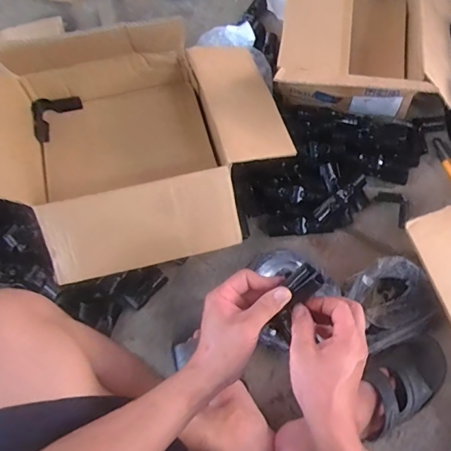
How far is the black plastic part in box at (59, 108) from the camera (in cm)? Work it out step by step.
Endpoints: (30, 108), (82, 108)
Physical size ≈ 9.9 cm
Size in the image = 82 - 30 = 52 px
Focal length ≈ 430 px
Distance = focal length · physical size / size in the image = 430 · 9.9 / 52 = 81.9 cm
